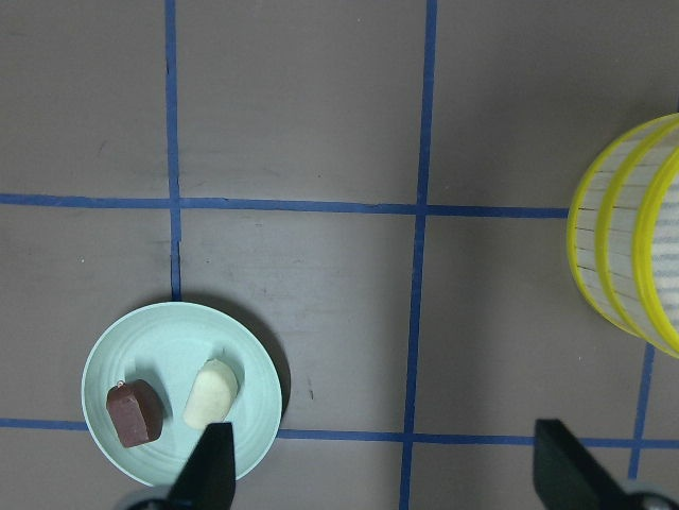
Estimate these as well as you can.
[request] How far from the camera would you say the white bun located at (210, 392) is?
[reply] Approximately 46.5cm.
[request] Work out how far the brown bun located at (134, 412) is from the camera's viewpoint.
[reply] Close to 46.5cm.
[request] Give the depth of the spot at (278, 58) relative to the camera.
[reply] 45.8cm from the camera.
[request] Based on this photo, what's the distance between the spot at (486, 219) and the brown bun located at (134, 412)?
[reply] Around 38.5cm.
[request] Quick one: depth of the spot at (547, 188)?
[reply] 47.3cm, roughly.
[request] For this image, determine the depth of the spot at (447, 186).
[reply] 47.4cm or so.
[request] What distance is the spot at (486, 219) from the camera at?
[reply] Looks like 47.8cm.
